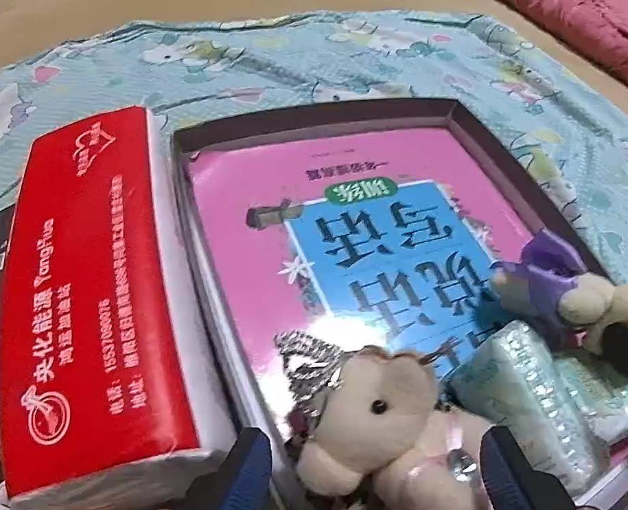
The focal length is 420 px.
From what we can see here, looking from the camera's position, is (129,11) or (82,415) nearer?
(82,415)

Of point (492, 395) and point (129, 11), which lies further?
point (129, 11)

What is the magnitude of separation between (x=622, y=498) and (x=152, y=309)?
0.227 m

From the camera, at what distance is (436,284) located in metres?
0.233

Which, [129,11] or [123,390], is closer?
[123,390]

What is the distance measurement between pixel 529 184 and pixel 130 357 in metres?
0.269

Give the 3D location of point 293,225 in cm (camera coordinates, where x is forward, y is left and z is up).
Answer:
(25.0, 1.2, 1.8)

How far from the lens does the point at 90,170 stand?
164mm

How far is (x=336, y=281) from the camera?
0.228 m

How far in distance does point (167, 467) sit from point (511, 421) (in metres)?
0.129

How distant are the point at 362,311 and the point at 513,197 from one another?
6.08 inches

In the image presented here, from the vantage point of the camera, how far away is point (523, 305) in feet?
0.650

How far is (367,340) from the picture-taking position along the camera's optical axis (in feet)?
0.681

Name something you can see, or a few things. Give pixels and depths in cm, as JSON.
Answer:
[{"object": "shallow dark box", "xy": [493, 136], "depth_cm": 29.1}, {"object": "red tissue pack", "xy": [95, 292], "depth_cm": 12.6}]

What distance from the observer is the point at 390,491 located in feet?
0.351

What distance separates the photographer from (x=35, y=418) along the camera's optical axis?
3.89 inches

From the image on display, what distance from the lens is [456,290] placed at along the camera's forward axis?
9.13 inches

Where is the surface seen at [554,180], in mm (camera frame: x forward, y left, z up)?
(295, -188, 66)
